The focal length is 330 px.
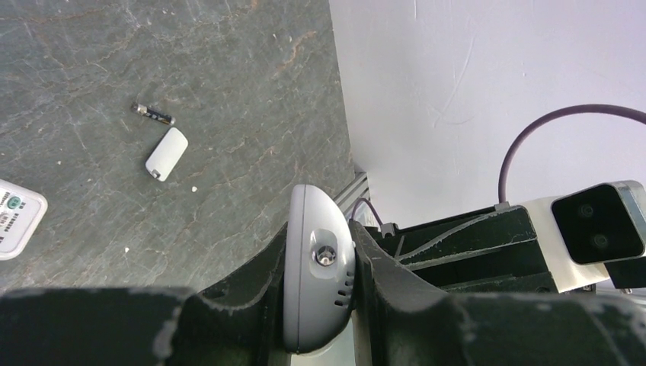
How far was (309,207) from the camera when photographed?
9.0 centimetres

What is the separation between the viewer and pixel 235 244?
443 millimetres

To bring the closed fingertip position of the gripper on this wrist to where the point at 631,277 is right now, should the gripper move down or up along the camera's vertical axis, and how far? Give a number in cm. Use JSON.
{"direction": "down", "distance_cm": 3.2}

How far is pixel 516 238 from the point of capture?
193 mm

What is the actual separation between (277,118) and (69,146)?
0.302m

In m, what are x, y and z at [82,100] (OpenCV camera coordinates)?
(-0.210, -0.071, 0.278)

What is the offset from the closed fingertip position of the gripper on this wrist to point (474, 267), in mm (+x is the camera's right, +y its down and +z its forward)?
(92, 32, 51)

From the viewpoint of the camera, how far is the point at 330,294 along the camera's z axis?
0.084 m

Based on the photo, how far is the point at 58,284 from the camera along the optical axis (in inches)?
10.34

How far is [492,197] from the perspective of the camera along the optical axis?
762mm

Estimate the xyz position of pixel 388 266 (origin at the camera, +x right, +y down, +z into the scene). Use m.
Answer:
(0.017, 0.023, 0.091)

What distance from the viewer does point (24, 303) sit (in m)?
0.034

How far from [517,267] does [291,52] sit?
49.6cm

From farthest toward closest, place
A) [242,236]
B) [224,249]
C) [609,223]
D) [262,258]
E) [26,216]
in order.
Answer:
[242,236] → [224,249] → [26,216] → [609,223] → [262,258]

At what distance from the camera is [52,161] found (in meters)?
0.259

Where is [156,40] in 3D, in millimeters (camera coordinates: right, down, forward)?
(-179, -149, 340)

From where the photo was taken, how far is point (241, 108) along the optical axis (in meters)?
0.455

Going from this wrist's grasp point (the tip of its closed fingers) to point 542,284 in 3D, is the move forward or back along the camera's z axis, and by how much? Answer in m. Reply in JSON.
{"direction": "forward", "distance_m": 0.031}

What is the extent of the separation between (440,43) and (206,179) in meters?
0.569

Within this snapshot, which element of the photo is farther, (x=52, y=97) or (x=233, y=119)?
(x=233, y=119)

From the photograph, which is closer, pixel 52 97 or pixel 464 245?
pixel 464 245

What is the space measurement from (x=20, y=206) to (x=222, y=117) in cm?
23.5

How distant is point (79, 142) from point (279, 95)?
309mm

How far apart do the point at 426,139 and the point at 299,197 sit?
0.737 m

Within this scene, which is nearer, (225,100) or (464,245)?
(464,245)

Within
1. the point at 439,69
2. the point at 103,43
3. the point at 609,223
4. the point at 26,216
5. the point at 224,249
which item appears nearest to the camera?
the point at 609,223

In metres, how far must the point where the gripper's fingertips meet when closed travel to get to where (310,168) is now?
0.479
